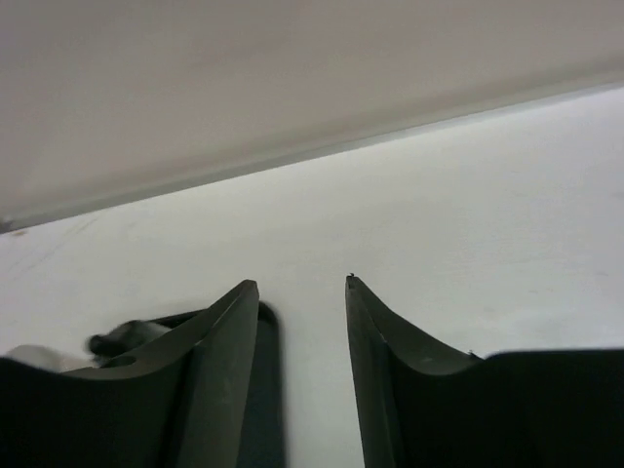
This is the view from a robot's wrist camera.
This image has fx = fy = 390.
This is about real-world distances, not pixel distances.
As the crow flies, pixel column 417, row 366 to pixel column 371, row 246 is 37.0 cm.
The Euclidean distance from pixel column 433, row 369 to pixel column 30, row 172 measures 68.4 cm.
For pixel column 203, row 225 versus pixel column 267, row 406, the deeper object is pixel column 203, row 225.
In camera coordinates, pixel column 417, row 366 has a depth of 6.7 cm.
A string stretched from pixel column 203, row 225 to pixel column 299, row 346 would measure 22.9 cm.
Between pixel column 30, row 172 and pixel column 299, row 346, the one that lies farther from the camera is pixel column 30, row 172.
The image puts pixel column 433, row 369 at a depth of 6.4 cm.
